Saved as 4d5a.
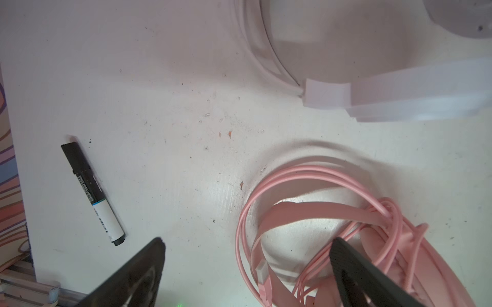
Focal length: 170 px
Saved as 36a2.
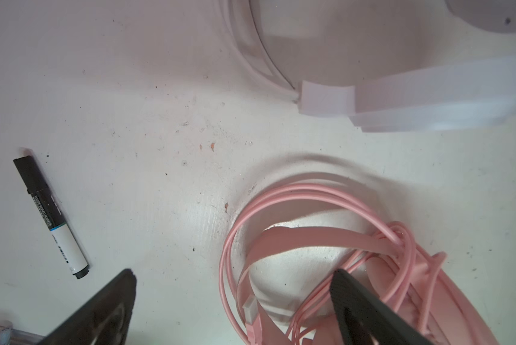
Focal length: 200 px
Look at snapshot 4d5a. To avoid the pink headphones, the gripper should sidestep left.
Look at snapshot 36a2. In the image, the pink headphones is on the right.
